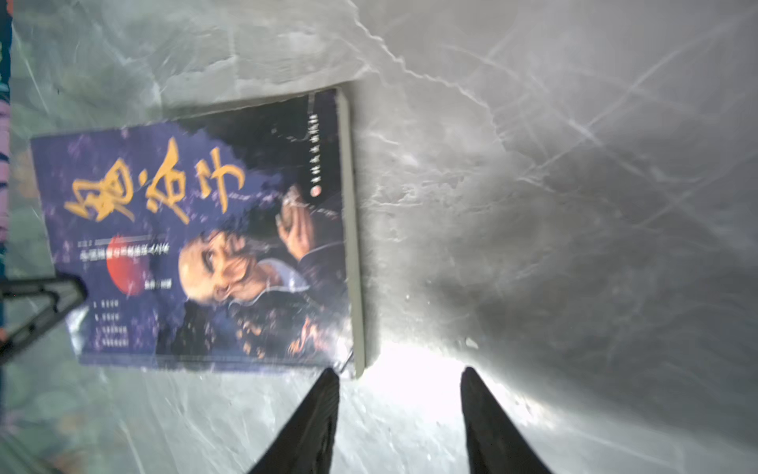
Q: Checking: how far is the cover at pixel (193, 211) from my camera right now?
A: 16.5 cm
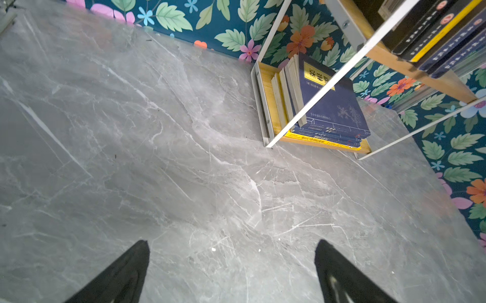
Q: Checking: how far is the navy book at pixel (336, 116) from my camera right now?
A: 32.5 cm
